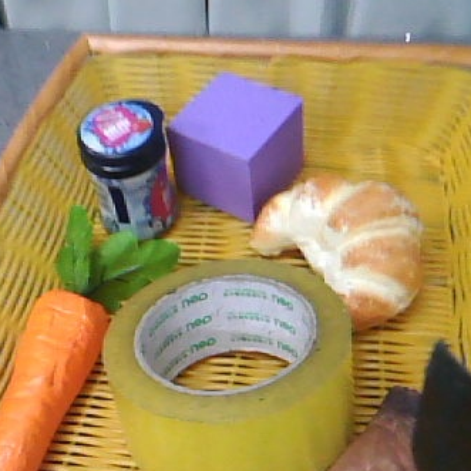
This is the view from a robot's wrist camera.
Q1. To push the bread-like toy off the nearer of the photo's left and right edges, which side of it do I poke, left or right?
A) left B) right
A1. A) left

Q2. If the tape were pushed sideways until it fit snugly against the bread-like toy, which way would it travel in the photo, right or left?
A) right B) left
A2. A) right

